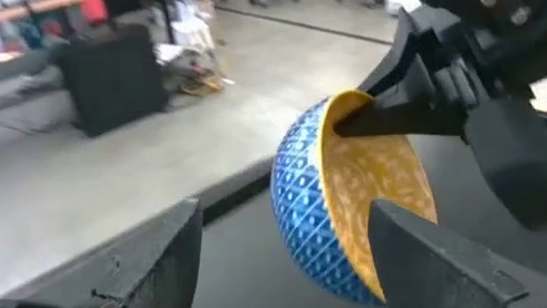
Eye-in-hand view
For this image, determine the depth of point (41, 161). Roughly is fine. Approx. 252 cm.
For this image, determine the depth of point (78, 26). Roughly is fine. Approx. 273 cm.
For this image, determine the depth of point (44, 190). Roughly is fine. Approx. 223 cm.
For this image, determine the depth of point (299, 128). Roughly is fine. Approx. 22 cm.
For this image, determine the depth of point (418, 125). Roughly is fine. Approx. 25 cm.
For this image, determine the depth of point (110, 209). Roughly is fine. Approx. 201 cm.
